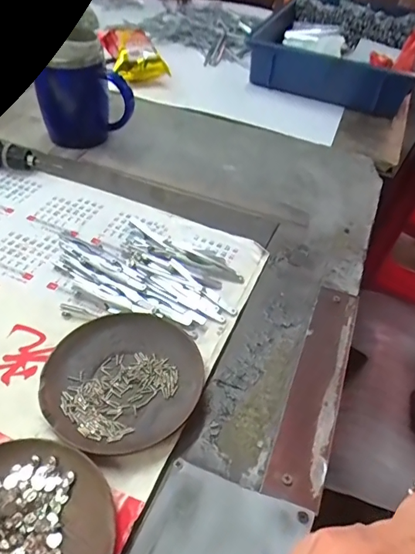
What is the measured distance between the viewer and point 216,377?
34.7 cm

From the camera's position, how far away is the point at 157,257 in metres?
0.420

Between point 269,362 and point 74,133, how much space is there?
40.6cm

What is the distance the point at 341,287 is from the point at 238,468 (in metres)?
0.208

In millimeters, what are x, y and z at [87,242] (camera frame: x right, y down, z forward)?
(-122, -35, 444)

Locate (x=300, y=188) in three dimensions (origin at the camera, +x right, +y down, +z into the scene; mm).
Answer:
(120, -113, 560)

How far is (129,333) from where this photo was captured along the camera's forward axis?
0.357 m

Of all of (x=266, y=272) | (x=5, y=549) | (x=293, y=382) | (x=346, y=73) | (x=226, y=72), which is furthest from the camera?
(x=226, y=72)

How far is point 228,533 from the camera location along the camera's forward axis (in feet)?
0.841

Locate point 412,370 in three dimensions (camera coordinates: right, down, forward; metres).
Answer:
(0.493, 0.224, 1.044)

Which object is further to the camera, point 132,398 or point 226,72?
point 226,72

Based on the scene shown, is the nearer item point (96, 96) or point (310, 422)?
point (310, 422)

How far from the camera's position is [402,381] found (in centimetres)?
101.2

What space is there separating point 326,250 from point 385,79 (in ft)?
1.351

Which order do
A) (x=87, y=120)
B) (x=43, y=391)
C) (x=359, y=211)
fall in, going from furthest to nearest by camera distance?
(x=87, y=120) → (x=359, y=211) → (x=43, y=391)

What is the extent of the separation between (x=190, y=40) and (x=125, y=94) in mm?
482

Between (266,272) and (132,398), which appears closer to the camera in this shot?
(132,398)

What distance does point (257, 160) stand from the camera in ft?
1.967

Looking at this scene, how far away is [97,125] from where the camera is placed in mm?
585

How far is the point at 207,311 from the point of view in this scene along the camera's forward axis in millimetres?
386

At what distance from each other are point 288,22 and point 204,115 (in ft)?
1.475

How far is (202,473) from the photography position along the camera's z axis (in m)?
0.284

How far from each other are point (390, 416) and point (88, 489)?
2.721 feet
